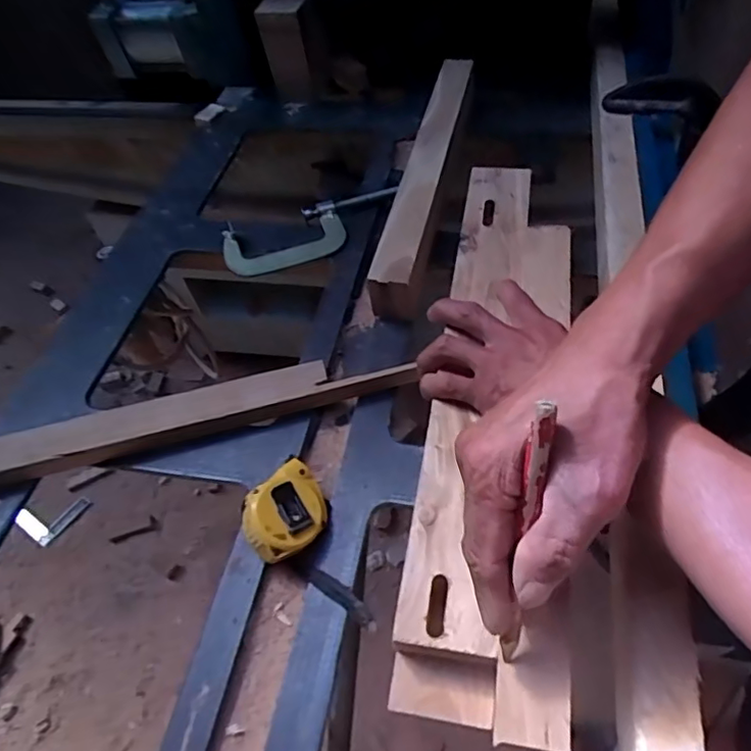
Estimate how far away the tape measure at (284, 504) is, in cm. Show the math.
Edges: (247, 540), (320, 486)
Real span ≈ 6.4 cm
Span in pixels = √((320 − 247)² + (540 − 486)²) = 91 px
Focal length ≈ 580 px
Distance from the camera = focal length × real span / span in pixels = 580 × 6.4 / 91 = 40.8 cm
